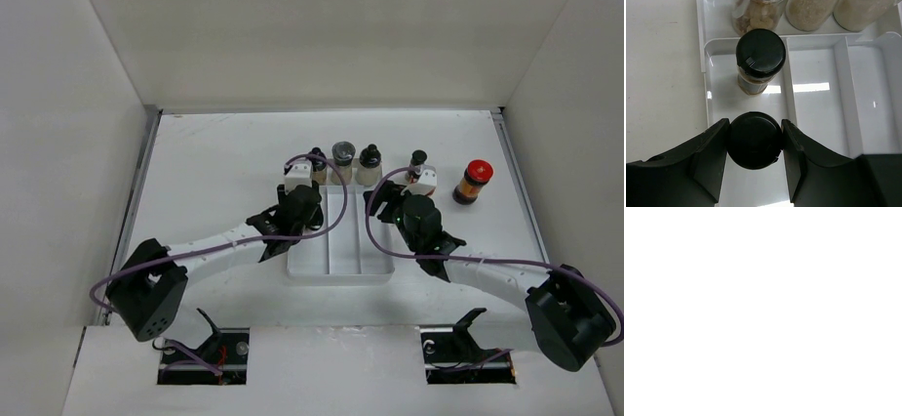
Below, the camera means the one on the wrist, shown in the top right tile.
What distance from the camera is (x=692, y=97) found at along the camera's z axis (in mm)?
246

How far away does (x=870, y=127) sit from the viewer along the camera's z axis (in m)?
0.272

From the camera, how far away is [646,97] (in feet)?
0.780

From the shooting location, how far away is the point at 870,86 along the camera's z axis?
279 millimetres

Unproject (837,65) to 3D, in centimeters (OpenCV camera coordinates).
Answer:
(10.5, -5.4, 27.1)

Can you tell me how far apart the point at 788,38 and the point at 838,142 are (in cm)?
15.6

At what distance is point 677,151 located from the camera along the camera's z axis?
0.084m

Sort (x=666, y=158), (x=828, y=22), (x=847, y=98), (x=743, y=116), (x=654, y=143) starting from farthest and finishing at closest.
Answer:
(x=828, y=22)
(x=847, y=98)
(x=654, y=143)
(x=743, y=116)
(x=666, y=158)

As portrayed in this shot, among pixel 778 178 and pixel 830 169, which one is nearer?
pixel 830 169

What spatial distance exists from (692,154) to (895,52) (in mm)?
296

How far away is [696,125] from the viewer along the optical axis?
24.2 centimetres

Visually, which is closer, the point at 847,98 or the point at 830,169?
the point at 830,169

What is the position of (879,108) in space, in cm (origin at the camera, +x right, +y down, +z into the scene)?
(16.9, 0.7, 27.7)

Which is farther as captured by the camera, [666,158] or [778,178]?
[778,178]

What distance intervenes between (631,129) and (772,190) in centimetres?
19.5

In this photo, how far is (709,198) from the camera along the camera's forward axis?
9.4cm

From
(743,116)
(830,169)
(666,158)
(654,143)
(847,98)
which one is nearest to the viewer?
(830,169)

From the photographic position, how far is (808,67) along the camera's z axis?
0.881 feet

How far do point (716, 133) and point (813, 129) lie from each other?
179 millimetres

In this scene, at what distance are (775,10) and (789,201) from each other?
23.0cm

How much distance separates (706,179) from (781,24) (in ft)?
0.798

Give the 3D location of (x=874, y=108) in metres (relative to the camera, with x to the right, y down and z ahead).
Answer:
(0.160, 0.007, 0.276)

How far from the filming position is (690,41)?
9.98 inches
